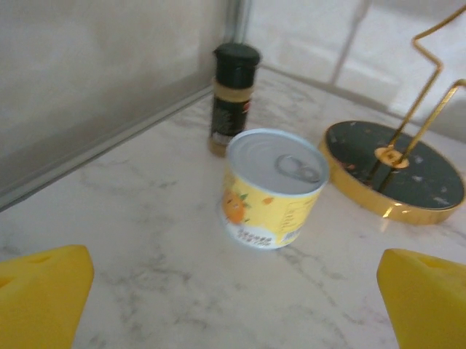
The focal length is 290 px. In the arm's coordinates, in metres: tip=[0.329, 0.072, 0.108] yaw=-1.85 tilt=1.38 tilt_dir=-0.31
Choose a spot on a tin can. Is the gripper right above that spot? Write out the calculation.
Tin can: pixel (271, 190)
Going straight down, the gripper lands: below the picture
Gap right in the picture ≈ 0.030 m
Gap up in the picture ≈ 0.080 m
Picture right, in the arm's axes = (cos(yaw), sin(yaw)) = (cos(-1.85), sin(-1.85)) = (-0.276, -0.961)
Picture up, in the arm's axes = (-sin(yaw), cos(yaw)) = (0.961, -0.276)
Move = gap right × picture right + gap up × picture up = 0.030 × (-0.276, -0.961) + 0.080 × (0.961, -0.276) = (0.069, -0.051) m
Goal = tip + move = (0.329, 0.072) + (0.069, -0.051) = (0.398, 0.021) m
Distance to move = √(0.069² + (-0.051)²) = 0.086 m
Lined up (within 0.02 m)? 0.086 ≥ 0.02, so no
